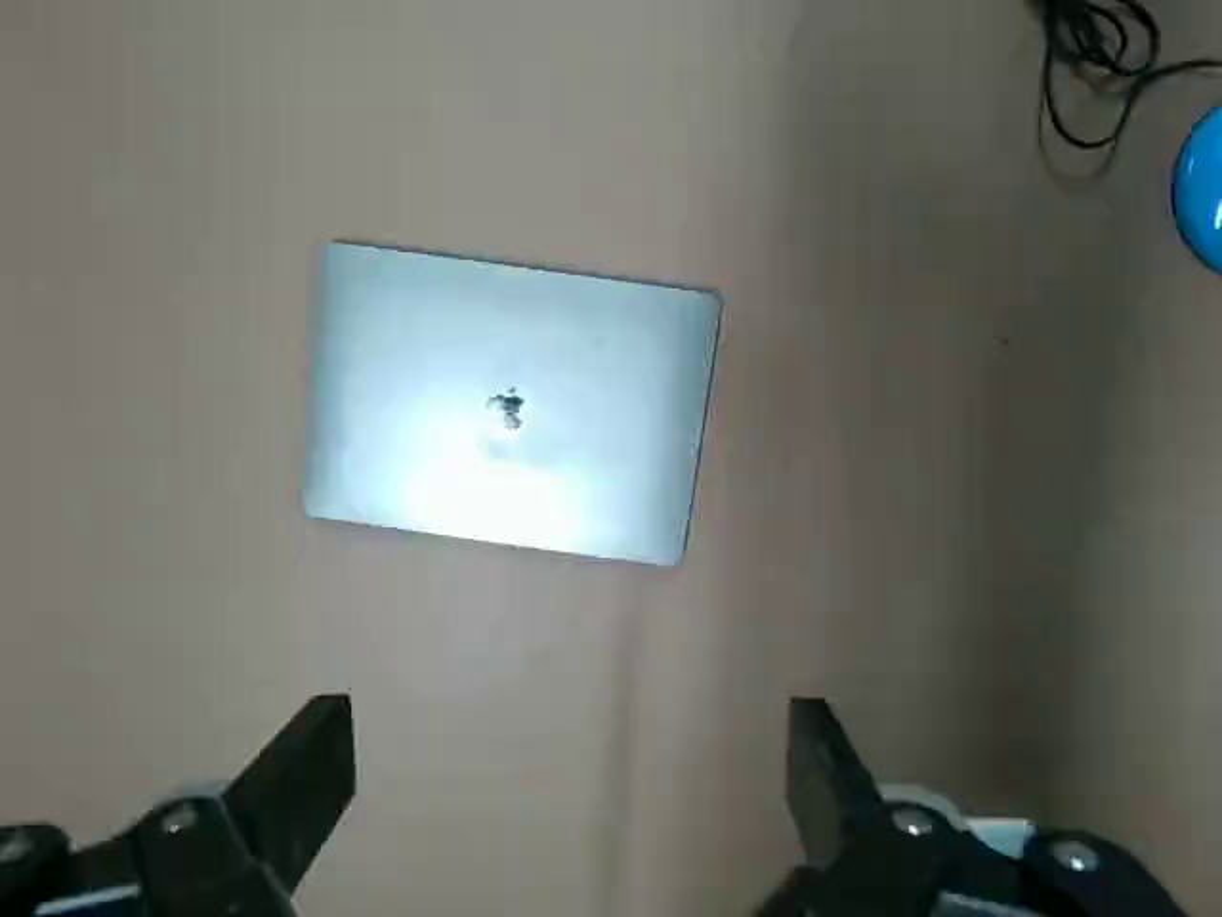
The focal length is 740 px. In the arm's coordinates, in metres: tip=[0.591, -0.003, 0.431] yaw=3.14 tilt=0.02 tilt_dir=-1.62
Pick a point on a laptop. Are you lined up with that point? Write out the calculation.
Laptop: pixel (575, 461)
Where the gripper would land: (612, 475)
Error right in the image ≈ -0.029 m
Error up in the image ≈ 0.011 m
Image right, in the arm's axes = (cos(yaw), sin(yaw)) = (cos(3.14), sin(3.14)) = (-1.000, 0.002)
Image up, in the arm's axes = (-sin(yaw), cos(yaw)) = (-0.002, -1.000)
Move = error right · image right + error up · image up = -0.029 · (-1.000, 0.002) + 0.011 · (-0.002, -1.000) = (0.029, -0.011) m
Target = tip + move = (0.591, -0.003) + (0.029, -0.011) = (0.620, -0.014) m
Length of the move = √(0.029² + (-0.011)²) = 0.031 m
Lined up (within 0.02 m)? 0.031 ≥ 0.02, so no
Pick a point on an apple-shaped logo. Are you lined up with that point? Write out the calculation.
Apple-shaped logo: pixel (506, 407)
Where the gripper would land: (612, 475)
Error right in the image ≈ -0.082 m
Error up in the image ≈ 0.054 m
Image right, in the arm's axes = (cos(yaw), sin(yaw)) = (cos(3.14), sin(3.14)) = (-1.000, 0.002)
Image up, in the arm's axes = (-sin(yaw), cos(yaw)) = (-0.002, -1.000)
Move = error right · image right + error up · image up = -0.082 · (-1.000, 0.002) + 0.054 · (-0.002, -1.000) = (0.082, -0.054) m
Target = tip + move = (0.591, -0.003) + (0.082, -0.054) = (0.673, -0.057) m
Length of the move = √(0.082² + (-0.054)²) = 0.098 m
Lined up (within 0.02 m)? 0.098 ≥ 0.02, so no
